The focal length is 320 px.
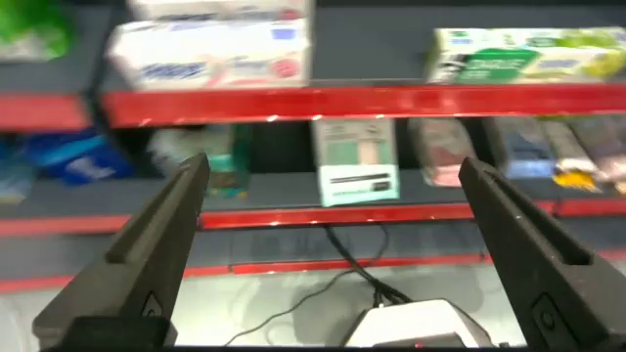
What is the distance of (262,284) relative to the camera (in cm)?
114.6

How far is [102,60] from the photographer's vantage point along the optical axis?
38.0 cm

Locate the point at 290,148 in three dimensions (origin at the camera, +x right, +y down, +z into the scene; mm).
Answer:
(-62, -85, 808)

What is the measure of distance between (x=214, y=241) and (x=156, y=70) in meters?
0.820

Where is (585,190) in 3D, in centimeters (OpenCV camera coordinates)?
(68.0, 1.9, 80.4)

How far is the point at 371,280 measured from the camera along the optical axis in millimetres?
1122

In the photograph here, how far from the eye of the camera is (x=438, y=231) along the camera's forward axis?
1147mm

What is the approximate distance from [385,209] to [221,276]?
0.694 metres

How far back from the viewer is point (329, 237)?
1.100 meters

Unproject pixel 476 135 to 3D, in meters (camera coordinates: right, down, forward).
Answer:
(0.430, -0.124, 0.851)

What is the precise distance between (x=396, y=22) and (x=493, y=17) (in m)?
0.137

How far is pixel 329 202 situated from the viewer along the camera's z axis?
2.351 ft

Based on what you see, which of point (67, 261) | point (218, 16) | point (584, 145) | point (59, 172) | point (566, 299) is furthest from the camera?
point (67, 261)

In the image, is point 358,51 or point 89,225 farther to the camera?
point 89,225

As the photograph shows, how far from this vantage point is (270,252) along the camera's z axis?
107.1cm

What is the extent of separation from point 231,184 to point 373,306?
0.732 meters

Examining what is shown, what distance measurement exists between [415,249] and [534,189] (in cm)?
43.9

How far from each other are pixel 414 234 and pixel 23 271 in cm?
130.1

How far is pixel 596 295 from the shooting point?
71mm

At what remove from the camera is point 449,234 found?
114.8cm

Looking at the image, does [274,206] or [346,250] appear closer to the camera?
[274,206]

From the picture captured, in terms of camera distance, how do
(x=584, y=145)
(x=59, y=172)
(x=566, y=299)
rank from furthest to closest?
(x=584, y=145) > (x=59, y=172) > (x=566, y=299)

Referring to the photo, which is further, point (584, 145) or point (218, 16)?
point (584, 145)
